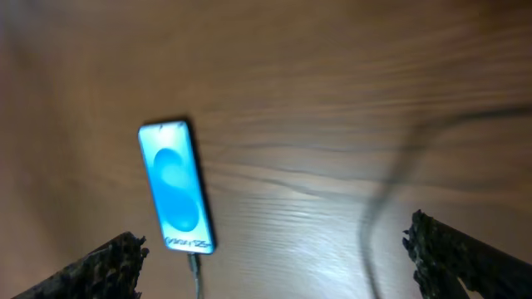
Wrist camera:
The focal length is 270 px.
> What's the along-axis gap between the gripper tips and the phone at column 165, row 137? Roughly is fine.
Roughly 20 centimeters
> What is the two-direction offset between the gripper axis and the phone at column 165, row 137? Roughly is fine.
Left by 11 centimeters; down by 4 centimeters
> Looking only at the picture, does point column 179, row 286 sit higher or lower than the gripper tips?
Lower
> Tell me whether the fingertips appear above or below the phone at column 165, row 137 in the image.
Below
